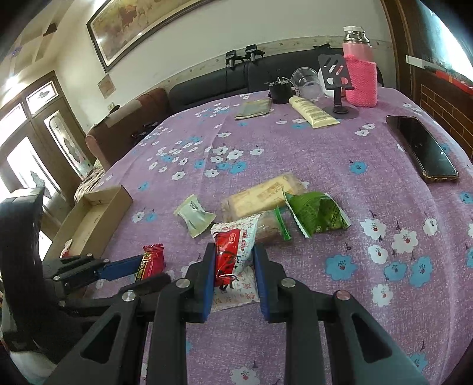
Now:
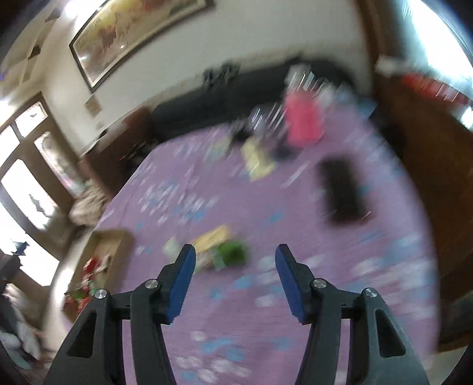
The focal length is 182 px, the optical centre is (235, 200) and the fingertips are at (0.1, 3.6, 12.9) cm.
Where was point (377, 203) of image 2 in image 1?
[459, 164]
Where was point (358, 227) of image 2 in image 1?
[454, 186]
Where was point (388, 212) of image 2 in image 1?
out of view
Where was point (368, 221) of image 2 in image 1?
[460, 181]
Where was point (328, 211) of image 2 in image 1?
[420, 167]
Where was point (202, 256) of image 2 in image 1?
[253, 220]
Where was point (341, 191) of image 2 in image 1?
[425, 147]
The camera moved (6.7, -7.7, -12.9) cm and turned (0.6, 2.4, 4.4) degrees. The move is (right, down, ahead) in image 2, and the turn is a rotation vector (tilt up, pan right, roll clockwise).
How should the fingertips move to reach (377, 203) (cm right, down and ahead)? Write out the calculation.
In image 1: (459, 164)
Lens distortion: too large to triangulate
Depth by eye: about 23.5 cm
Right of the camera: about 23.5 cm
Down from the camera: about 0.5 cm
Offset = (right, down, depth) - fingertips = (23.5, 0.5, 23.5) - (0.1, 3.6, 12.9) = (23.4, -3.1, 10.6) cm
Is that point where the fingertips would close? no
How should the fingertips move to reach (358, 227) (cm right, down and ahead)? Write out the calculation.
In image 1: (454, 186)
Lens distortion: too large to triangulate
Depth by eye: about 23.1 cm
Right of the camera: about 18.8 cm
Down from the camera: about 4.2 cm
Offset = (right, down, depth) - fingertips = (18.8, 4.2, 23.1) - (0.1, 3.6, 12.9) = (18.7, 0.6, 10.2) cm
Is that point where the fingertips would close? no
